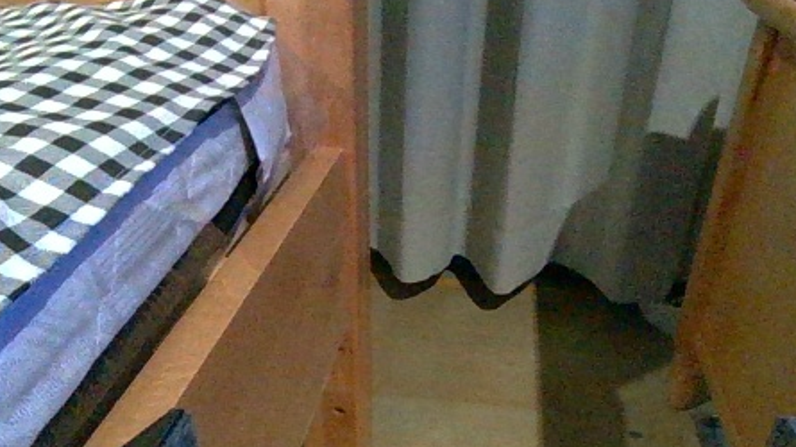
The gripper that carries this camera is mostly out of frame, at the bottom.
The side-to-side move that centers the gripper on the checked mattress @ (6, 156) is 6 inches left.
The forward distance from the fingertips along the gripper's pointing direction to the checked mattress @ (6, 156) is 7 inches.
